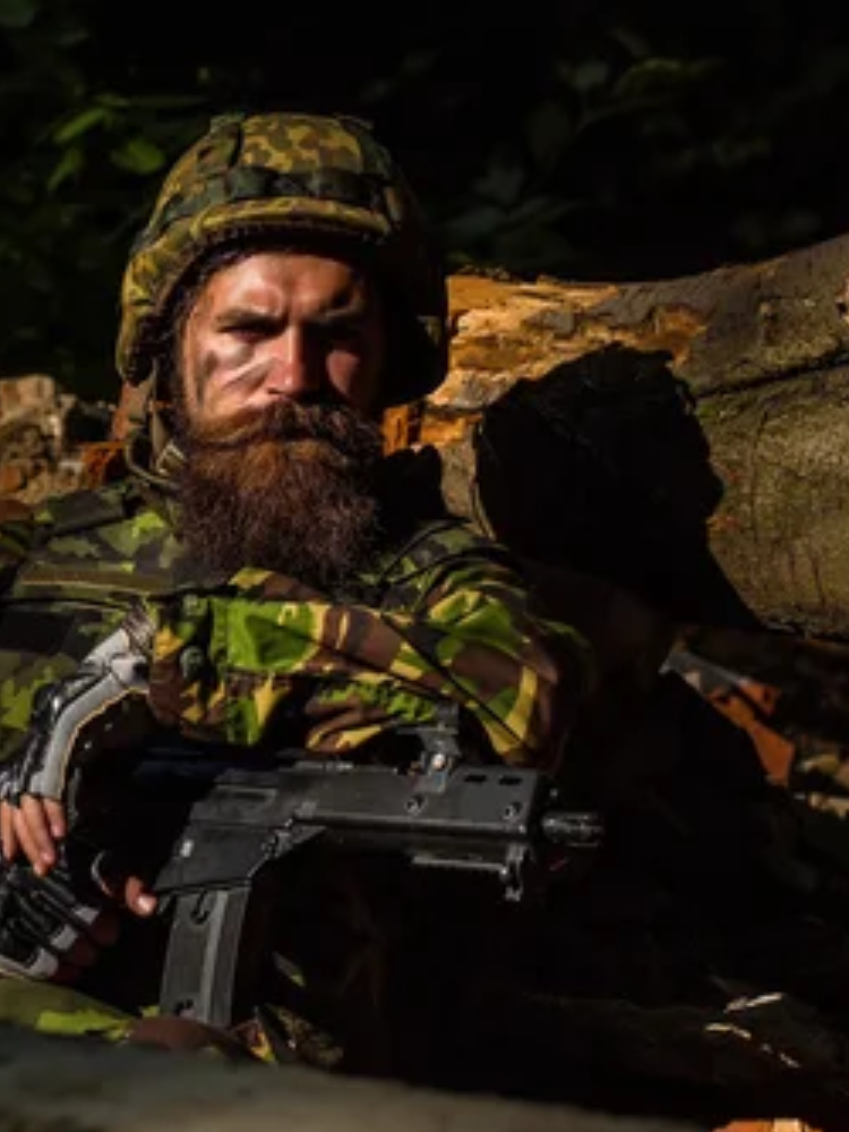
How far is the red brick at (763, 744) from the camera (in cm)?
569.5
